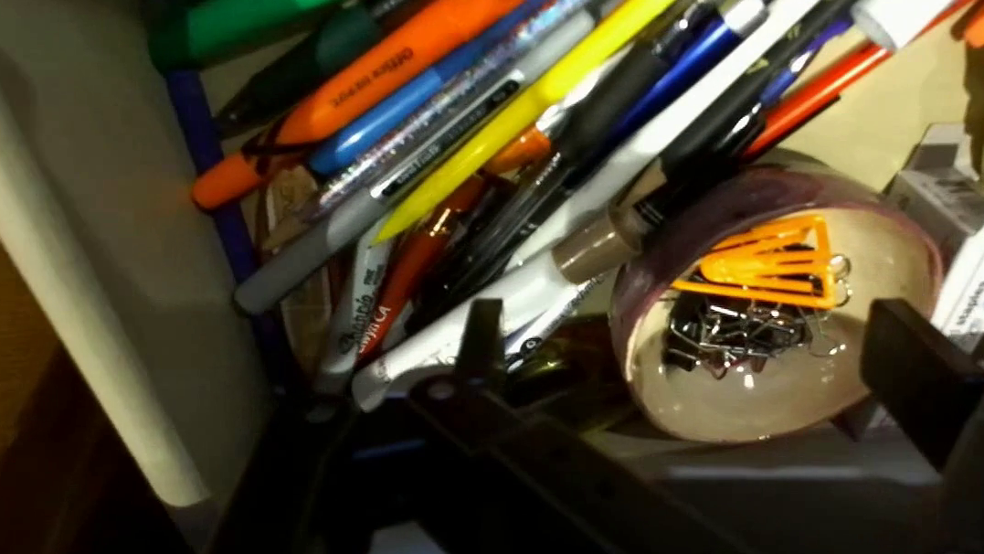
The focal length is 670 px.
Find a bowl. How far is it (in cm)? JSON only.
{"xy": [740, 405], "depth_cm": 25.2}
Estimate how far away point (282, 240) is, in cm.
20.1
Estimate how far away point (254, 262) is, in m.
0.21
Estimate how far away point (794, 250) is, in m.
0.22
